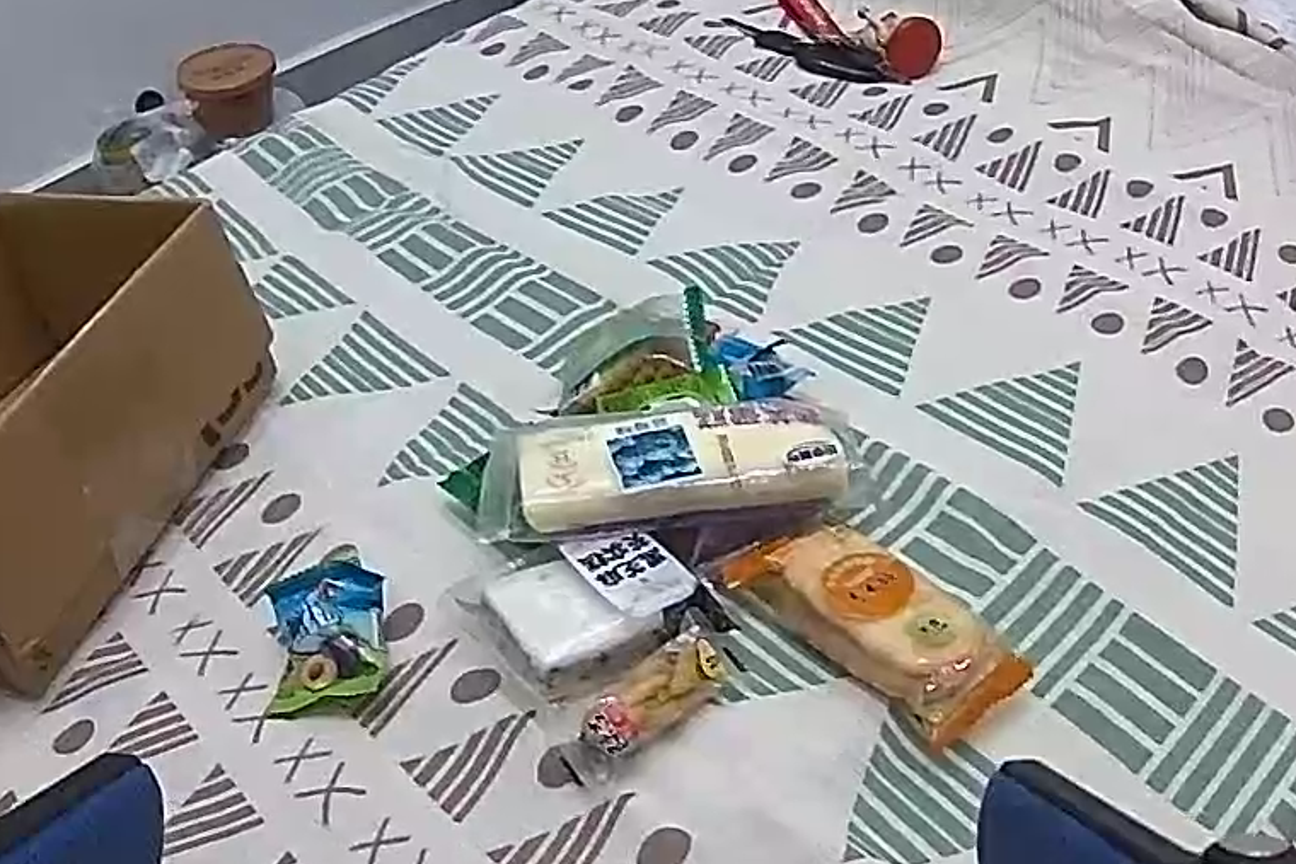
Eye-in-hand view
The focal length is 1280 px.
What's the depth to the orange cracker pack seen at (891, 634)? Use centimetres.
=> 39.1 centimetres
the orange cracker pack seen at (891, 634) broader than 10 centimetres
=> no
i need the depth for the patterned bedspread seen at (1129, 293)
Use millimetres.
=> 548 millimetres
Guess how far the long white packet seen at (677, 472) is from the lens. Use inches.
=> 16.9 inches
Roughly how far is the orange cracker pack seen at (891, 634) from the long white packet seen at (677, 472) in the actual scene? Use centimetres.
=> 9.1 centimetres
